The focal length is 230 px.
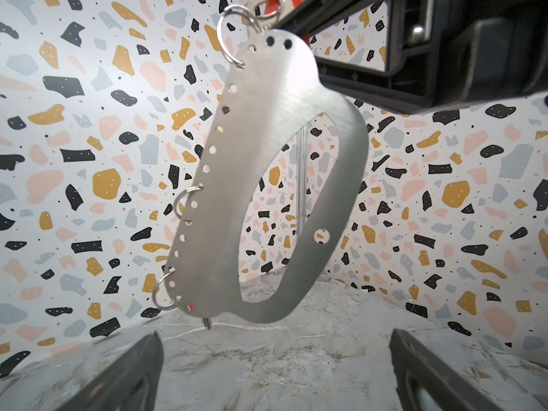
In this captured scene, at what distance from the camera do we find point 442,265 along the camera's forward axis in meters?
0.60

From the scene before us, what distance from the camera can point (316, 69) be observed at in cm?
11.0

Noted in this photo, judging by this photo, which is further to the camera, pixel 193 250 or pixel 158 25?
pixel 158 25

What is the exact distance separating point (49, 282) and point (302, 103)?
2.084 feet

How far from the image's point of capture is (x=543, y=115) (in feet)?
1.54

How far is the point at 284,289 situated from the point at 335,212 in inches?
2.11

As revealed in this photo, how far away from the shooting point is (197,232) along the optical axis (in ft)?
0.46

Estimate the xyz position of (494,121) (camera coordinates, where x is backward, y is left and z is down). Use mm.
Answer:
(-522, -500, -177)

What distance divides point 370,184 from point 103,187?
72.7 cm

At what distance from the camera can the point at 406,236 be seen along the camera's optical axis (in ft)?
2.18

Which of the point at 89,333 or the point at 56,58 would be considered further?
the point at 89,333

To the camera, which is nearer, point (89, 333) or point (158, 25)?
point (89, 333)

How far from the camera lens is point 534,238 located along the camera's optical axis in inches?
18.78

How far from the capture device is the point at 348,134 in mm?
113

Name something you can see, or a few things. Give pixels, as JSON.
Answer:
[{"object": "wire ring", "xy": [228, 35]}]

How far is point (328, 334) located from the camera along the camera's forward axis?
1.707ft

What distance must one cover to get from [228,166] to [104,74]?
572 mm

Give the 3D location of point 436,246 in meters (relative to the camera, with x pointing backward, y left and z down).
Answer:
(-0.609, -0.440, 0.105)
